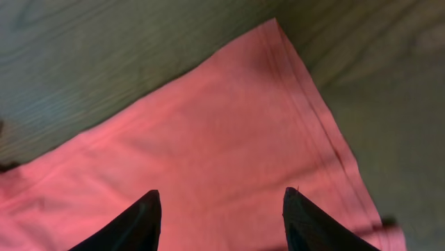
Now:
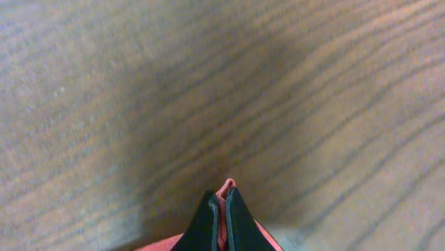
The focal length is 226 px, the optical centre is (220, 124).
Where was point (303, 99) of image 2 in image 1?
out of view
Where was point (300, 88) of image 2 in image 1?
out of view
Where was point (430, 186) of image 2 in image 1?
[372, 20]
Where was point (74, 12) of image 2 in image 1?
out of view
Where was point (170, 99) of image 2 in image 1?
out of view
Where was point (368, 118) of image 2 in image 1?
out of view
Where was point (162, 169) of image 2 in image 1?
[242, 21]
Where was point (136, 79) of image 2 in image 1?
out of view
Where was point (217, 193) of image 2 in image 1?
on the gripper
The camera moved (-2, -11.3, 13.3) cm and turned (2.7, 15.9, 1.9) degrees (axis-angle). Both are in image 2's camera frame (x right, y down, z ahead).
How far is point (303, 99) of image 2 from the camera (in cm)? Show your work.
Match in image 1: out of view, so can't triangulate
Depth by eye ≈ 10.1 cm
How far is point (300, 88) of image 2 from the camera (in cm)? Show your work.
Match in image 1: out of view, so can't triangulate
Depth by eye ≈ 10.1 cm
